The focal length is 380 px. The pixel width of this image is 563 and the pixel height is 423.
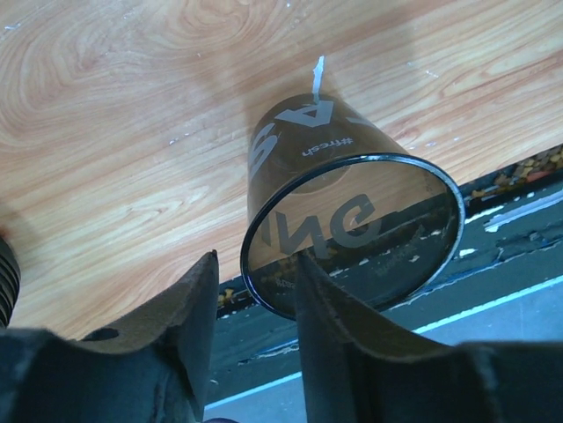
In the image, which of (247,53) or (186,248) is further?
(186,248)

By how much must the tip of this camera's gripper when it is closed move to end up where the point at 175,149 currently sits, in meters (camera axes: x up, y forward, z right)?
(0.054, 0.062, -0.050)

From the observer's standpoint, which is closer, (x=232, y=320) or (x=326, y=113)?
(x=326, y=113)

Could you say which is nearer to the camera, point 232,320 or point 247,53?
point 247,53

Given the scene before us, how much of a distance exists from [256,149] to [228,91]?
0.040m

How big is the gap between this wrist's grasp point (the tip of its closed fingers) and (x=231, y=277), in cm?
14.1

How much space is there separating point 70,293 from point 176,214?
0.350ft

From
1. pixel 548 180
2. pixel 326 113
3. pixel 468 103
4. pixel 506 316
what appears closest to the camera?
pixel 326 113

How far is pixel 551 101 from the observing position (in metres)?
0.238

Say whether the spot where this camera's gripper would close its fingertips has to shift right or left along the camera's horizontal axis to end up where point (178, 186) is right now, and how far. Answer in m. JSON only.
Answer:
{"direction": "left", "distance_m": 0.052}

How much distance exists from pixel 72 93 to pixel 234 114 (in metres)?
0.081

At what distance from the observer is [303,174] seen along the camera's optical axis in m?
0.127

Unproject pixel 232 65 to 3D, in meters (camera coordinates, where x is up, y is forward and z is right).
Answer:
(0.073, 0.189, -0.025)

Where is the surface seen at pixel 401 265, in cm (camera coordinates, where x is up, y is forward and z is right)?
(-2.4, 17.2, 5.3)

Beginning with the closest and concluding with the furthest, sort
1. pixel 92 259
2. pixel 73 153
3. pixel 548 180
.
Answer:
pixel 73 153
pixel 92 259
pixel 548 180

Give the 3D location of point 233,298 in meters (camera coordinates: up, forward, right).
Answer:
(-0.074, 0.321, -0.041)

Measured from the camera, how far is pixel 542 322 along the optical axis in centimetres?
40.6

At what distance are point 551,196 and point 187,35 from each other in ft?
0.917

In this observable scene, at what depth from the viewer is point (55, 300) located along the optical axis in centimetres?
26.7

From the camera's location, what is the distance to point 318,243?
18.5 centimetres

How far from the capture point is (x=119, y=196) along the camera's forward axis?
0.732ft

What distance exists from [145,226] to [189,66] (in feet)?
0.348

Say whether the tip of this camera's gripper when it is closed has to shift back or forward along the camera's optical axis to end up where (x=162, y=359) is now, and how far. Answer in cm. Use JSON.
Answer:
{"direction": "back", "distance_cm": 9.0}

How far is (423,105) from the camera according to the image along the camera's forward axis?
22.3cm

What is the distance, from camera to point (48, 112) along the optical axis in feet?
0.608

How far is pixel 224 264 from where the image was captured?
0.900ft

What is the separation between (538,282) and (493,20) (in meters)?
0.255
